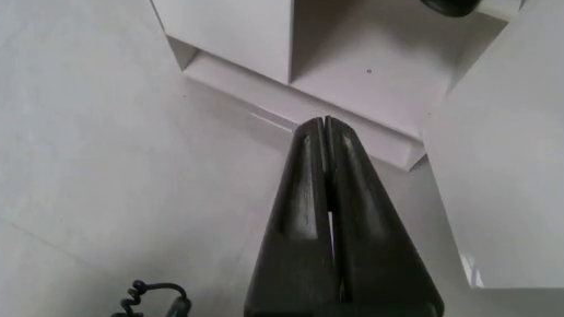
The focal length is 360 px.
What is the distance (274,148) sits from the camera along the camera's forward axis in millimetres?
784

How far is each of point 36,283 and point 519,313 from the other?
93.7 centimetres

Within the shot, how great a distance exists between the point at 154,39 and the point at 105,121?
247 mm

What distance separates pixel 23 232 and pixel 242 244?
454 millimetres

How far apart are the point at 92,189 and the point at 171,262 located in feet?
0.783

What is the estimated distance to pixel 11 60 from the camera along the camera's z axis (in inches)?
35.73

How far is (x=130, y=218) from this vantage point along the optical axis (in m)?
0.756

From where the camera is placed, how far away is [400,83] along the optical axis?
2.228 ft

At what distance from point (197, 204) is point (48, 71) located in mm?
519

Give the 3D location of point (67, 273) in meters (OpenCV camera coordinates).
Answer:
(-0.425, 0.228, 0.730)

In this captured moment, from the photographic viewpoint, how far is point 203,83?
83.7cm

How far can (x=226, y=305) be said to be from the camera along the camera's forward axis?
69.5cm

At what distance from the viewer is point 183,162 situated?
0.787 meters

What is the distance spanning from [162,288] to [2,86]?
635 mm

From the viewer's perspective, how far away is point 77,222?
0.760 m

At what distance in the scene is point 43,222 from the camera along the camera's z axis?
765 mm

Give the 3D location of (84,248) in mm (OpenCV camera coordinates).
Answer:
(-399, 182, 743)

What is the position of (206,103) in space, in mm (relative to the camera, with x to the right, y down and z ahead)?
(-173, -127, 818)
